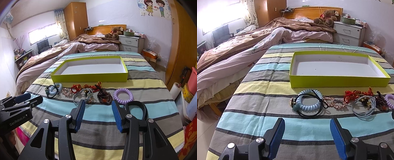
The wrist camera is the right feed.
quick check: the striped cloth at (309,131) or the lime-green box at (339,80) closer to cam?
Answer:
striped cloth
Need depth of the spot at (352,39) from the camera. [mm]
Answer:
1150
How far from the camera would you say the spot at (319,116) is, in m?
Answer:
0.174
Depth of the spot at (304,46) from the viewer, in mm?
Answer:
478
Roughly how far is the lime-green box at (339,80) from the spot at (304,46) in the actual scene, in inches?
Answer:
12.4
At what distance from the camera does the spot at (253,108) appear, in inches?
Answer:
7.8
